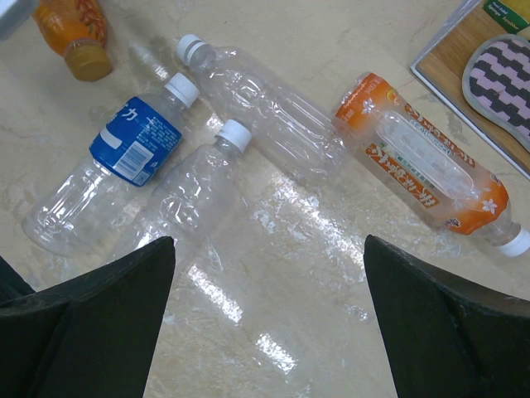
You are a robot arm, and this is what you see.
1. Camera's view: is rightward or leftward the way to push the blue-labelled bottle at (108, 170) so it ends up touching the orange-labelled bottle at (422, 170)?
rightward
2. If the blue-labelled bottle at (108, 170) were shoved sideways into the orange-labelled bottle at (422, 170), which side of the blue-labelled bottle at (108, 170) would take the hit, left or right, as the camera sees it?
right
